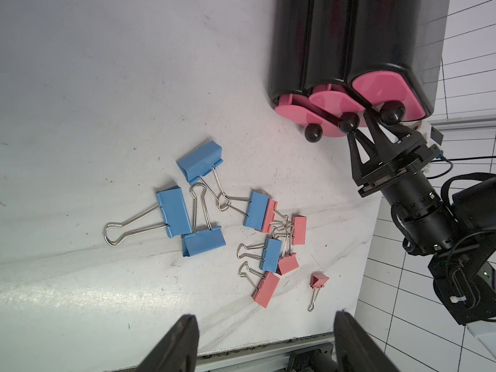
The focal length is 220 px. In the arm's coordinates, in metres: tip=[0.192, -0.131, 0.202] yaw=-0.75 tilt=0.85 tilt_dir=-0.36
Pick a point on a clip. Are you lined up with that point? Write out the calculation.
Clip: at (171, 200)
Where the gripper would land if lowered straight down: (123, 227)
Error right in the image ≈ 0.044 m
Error up in the image ≈ 0.020 m
Image right, in the arm's axes = (cos(yaw), sin(yaw)) = (cos(-0.75), sin(-0.75)) = (0.732, -0.682)
Image up, in the arm's axes = (-sin(yaw), cos(yaw)) = (0.682, 0.732)
Move = error right × image right + error up × image up = 0.044 × (0.732, -0.682) + 0.020 × (0.682, 0.732) = (0.046, -0.015) m
Goal = tip + move = (0.192, -0.131) + (0.046, -0.015) = (0.238, -0.146) m
Length of the move = √(0.046² + (-0.015)²) = 0.048 m
Lined up (within 0.02 m)? 0.048 ≥ 0.02, so no
